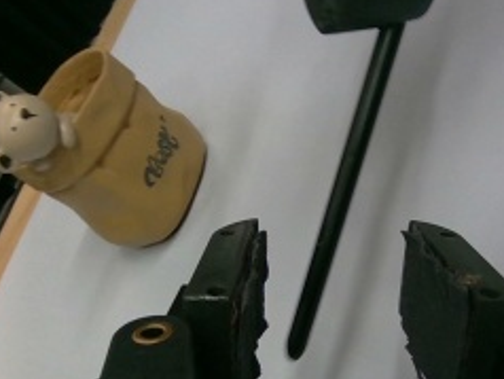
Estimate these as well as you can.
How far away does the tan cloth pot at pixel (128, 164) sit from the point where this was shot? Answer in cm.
The camera sees the tan cloth pot at pixel (128, 164) at a depth of 22.6 centimeters.

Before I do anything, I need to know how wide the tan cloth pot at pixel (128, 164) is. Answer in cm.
The estimated width of the tan cloth pot at pixel (128, 164) is 9.3 centimeters.

